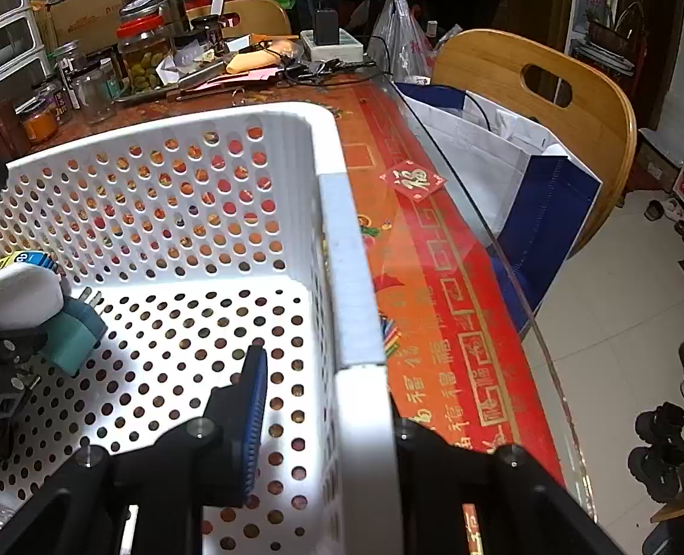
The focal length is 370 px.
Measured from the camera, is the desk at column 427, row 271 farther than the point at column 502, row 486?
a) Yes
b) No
a)
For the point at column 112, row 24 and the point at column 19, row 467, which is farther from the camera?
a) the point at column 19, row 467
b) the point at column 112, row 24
b)
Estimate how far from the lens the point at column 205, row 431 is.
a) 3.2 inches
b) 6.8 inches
a)
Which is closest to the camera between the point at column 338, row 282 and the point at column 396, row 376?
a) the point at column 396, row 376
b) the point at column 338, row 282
b)
